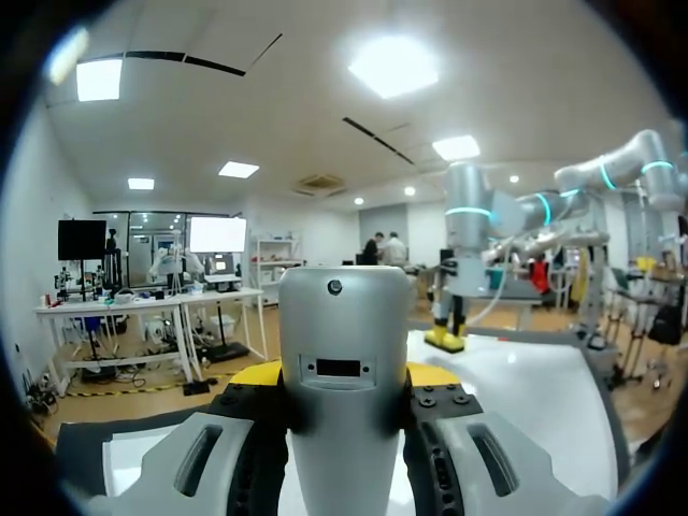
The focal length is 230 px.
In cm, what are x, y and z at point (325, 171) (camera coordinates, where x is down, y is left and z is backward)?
(-168.4, 42.8, -380.2)

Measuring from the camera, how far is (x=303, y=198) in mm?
5409

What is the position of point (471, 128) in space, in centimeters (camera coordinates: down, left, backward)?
(-172.8, -153.4, -217.5)

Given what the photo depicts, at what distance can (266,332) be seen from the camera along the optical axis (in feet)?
9.873

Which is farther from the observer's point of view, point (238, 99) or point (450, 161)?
point (450, 161)

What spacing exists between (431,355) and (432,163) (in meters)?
3.681

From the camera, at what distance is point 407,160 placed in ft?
10.978

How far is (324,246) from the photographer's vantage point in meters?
5.905

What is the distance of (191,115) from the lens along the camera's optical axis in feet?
5.454

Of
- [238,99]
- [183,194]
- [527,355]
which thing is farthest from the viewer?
[183,194]

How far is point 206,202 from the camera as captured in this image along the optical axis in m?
4.764

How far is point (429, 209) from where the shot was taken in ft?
17.146

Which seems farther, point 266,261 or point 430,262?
point 430,262

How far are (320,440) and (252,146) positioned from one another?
341.4 centimetres

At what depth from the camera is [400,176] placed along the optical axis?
4071 millimetres

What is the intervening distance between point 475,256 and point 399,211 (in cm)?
550.7

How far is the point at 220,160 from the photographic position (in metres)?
2.909

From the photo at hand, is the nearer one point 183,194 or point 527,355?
point 527,355

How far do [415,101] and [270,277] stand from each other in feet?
13.874

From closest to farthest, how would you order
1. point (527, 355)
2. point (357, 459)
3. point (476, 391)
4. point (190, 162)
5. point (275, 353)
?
point (357, 459), point (476, 391), point (527, 355), point (275, 353), point (190, 162)

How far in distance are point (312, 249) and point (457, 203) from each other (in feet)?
17.784

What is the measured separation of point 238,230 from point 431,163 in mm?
3148

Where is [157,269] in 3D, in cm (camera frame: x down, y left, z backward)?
(4.2, 240.3, -210.7)
